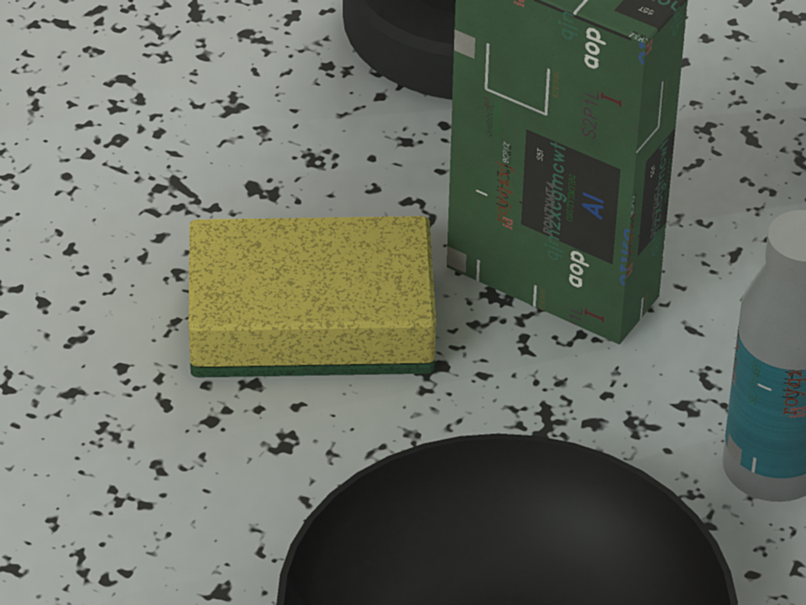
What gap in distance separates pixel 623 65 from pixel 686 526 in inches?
7.56

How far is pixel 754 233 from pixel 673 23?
18.6cm

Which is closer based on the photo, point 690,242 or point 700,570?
point 700,570

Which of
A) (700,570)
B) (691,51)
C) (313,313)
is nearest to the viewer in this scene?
(700,570)

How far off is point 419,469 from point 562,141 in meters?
0.157

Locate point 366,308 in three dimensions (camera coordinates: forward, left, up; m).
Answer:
(1.509, 0.016, -0.003)

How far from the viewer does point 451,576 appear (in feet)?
4.713

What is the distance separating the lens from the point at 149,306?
5.096 feet

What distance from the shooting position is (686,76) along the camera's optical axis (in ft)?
5.478

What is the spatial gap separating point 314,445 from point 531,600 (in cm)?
12.8

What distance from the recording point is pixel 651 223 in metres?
1.511

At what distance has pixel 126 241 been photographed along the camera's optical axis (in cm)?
158.3

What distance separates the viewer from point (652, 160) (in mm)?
1480

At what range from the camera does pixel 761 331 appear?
1412 millimetres

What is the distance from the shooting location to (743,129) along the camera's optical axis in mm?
1643

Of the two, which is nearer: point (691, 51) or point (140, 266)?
point (140, 266)

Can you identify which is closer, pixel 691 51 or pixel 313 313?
pixel 313 313

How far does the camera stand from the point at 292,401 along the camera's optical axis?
1513 mm

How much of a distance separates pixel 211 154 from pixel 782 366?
33.6 centimetres

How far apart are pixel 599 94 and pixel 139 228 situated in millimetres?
254

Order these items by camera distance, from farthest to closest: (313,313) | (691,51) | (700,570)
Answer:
(691,51) > (313,313) > (700,570)

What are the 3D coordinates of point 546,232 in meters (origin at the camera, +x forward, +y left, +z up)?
(1.520, -0.063, 0.031)

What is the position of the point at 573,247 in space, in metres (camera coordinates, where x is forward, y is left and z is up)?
(1.516, -0.075, 0.024)
